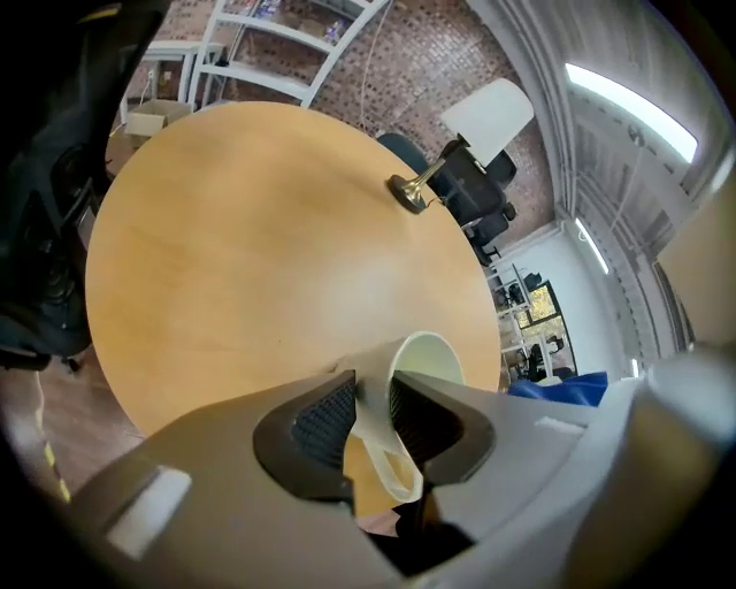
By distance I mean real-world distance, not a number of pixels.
**How far does point (212, 241) sit from point (384, 265)?**
22.3 cm

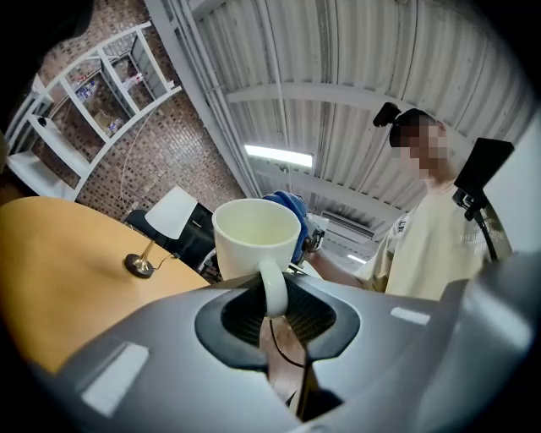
**How far does point (378, 181) sit from point (308, 95)?**
182.8 cm

